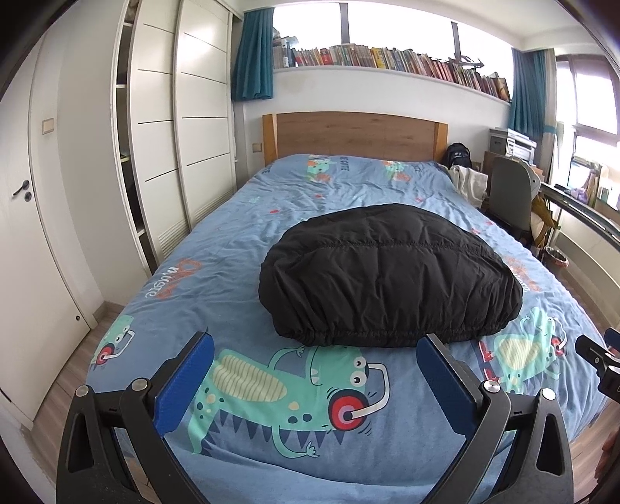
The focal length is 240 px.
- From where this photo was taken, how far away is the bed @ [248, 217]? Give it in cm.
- ~95.8 cm
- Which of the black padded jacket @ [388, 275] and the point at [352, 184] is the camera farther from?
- the point at [352, 184]
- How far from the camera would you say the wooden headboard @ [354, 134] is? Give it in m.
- ~1.699 m
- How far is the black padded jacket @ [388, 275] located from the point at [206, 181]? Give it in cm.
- ~145.2 cm
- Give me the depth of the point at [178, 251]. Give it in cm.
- ~74.1 cm
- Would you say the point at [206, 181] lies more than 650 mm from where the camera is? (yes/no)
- yes
